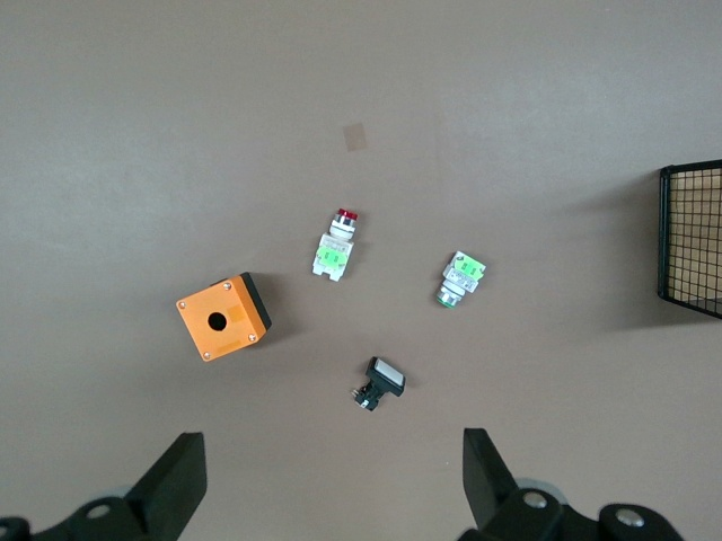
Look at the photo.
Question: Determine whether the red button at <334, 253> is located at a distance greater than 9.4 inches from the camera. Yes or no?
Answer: yes

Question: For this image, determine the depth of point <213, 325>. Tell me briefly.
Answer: Approximately 19.4 inches.

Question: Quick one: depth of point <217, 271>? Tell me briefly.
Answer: Maybe 21.4 inches.

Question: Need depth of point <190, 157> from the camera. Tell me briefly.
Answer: Close to 20.5 inches.

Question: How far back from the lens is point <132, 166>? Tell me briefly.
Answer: Approximately 20.7 inches.

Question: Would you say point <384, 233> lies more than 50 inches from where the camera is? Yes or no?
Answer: no

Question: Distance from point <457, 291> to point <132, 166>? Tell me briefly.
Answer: Roughly 16.5 inches.

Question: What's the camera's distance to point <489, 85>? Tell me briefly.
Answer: Looks like 19.5 inches.

